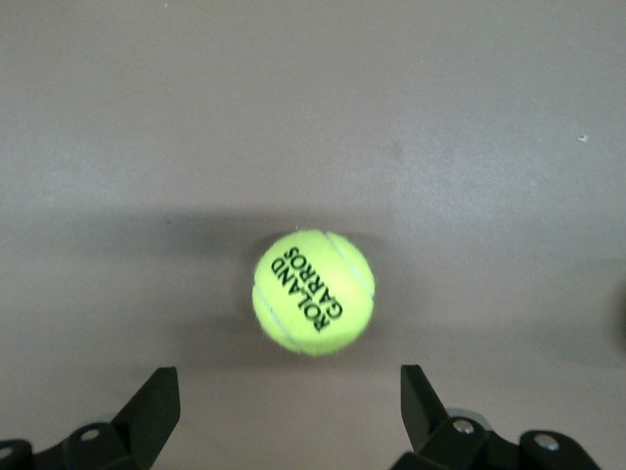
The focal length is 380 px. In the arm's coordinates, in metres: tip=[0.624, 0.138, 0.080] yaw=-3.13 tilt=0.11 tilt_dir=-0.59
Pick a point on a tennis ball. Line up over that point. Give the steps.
Tennis ball: at (314, 279)
Going straight down, the gripper lands at: (299, 349)
Gap right in the image ≈ 0.008 m
Gap up in the image ≈ 0.037 m
Image right, in the arm's axes = (cos(yaw), sin(yaw)) = (cos(-3.13), sin(-3.13)) = (-1.000, -0.012)
Image up, in the arm's axes = (-sin(yaw), cos(yaw)) = (0.012, -1.000)
Move = gap right · image right + gap up · image up = 0.008 · (-1.000, -0.012) + 0.037 · (0.012, -1.000) = (-0.008, -0.037) m
Target = tip + move = (0.624, 0.138) + (-0.008, -0.037) = (0.616, 0.101) m
Distance to move = √((-0.008)² + (-0.037)²) = 0.038 m
Lined up before moving (within 0.02 m)? 0.038 ≥ 0.02, so no
